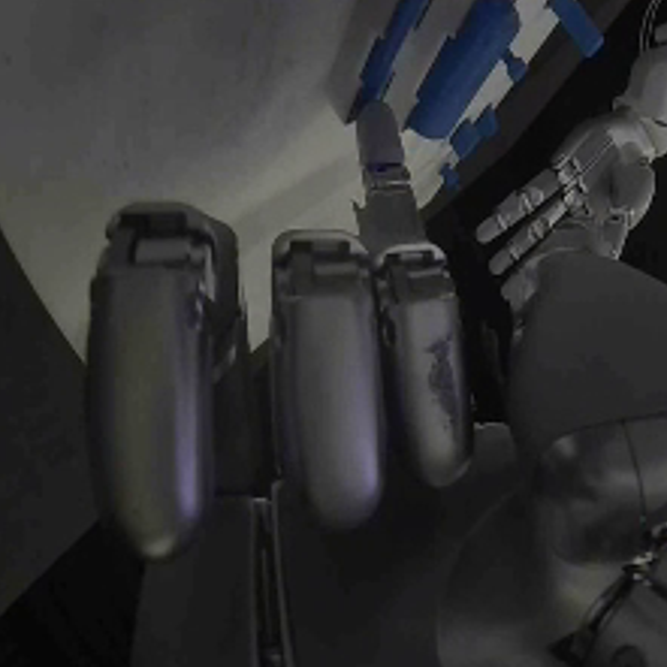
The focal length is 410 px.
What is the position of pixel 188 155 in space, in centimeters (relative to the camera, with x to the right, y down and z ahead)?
(-4.8, -4.2, 12.5)

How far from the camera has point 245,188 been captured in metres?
0.17

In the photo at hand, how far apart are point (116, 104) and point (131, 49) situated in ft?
0.04

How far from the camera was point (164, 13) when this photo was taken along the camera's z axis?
78 millimetres

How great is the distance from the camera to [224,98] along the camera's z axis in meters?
0.12

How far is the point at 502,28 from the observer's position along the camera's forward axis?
124mm

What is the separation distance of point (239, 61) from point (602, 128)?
34.3 cm

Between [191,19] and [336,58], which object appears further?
[336,58]

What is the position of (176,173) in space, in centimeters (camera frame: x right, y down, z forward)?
(-5.3, -3.8, 12.8)

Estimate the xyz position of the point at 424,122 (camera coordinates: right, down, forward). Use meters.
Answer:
(0.038, -0.075, 0.167)

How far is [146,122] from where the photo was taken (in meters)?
0.10

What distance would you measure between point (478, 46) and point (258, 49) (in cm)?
8.4

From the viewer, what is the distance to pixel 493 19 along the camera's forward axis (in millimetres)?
121

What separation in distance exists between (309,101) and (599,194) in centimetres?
30.3

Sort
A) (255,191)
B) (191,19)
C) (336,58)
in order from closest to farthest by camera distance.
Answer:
(191,19) → (336,58) → (255,191)

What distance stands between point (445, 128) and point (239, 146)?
94 mm

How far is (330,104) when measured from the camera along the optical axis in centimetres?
15.6

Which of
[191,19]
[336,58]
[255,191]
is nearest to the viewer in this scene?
[191,19]

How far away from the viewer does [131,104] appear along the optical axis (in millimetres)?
93

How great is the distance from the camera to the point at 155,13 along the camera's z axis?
77 millimetres

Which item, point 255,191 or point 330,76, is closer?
point 330,76

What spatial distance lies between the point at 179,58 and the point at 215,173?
52 mm
